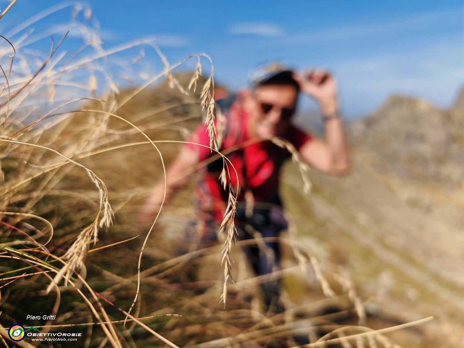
<question>Tell me how far it is between the sunglasses at (283,110) and the red shirt at (244,162). No need to be exact.</question>
<answer>0.3 meters</answer>
<question>From the camera's point of view, how much farther is the point at (306,148) than the red shirt at (244,162)? No need to be exact.</question>
<answer>0.2 meters</answer>
<question>Depth reading at the blurred man at (260,160)? No need to be exact.</question>
<answer>1.4 meters</answer>
